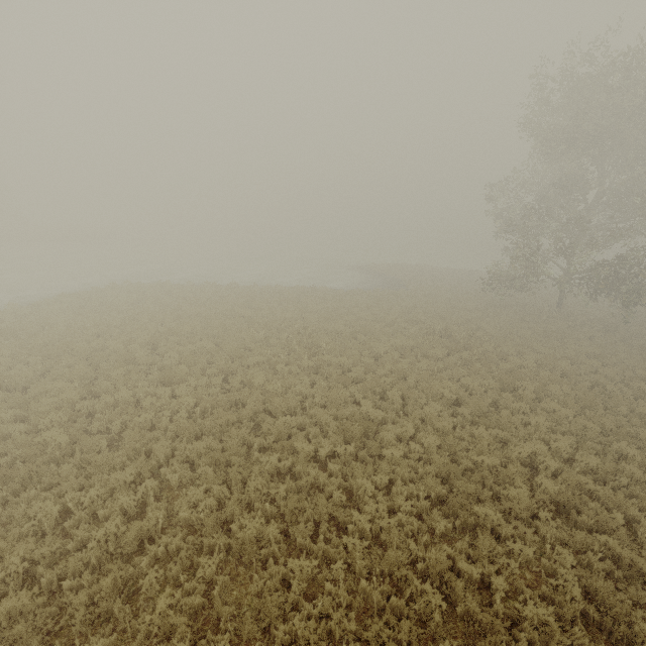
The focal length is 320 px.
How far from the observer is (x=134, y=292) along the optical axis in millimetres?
22609

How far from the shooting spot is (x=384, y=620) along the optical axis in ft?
17.7

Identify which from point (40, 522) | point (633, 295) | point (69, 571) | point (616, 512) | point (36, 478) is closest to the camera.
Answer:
point (69, 571)

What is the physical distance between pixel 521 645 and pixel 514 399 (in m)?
9.19

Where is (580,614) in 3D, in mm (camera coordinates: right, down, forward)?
(4837, 5462, 6059)

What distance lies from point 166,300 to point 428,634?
20994 mm

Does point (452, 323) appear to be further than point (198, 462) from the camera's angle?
Yes

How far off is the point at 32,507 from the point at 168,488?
2611mm

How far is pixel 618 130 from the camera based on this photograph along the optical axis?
19781 millimetres

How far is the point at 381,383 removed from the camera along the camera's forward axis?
1312cm

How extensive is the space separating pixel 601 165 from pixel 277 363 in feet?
90.1

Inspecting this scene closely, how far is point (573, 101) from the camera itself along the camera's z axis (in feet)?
70.4

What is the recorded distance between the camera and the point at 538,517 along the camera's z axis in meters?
8.04

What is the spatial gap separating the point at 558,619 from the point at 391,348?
11609mm

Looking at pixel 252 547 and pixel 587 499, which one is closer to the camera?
pixel 252 547

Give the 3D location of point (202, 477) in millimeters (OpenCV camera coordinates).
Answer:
(-3017, 3875, 8078)

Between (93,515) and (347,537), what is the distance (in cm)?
569

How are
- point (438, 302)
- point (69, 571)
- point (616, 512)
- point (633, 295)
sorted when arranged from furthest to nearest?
point (438, 302) > point (633, 295) > point (616, 512) > point (69, 571)

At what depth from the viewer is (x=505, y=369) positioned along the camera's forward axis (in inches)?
605

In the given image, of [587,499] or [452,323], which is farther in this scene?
[452,323]

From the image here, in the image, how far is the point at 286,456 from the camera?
9.05 meters
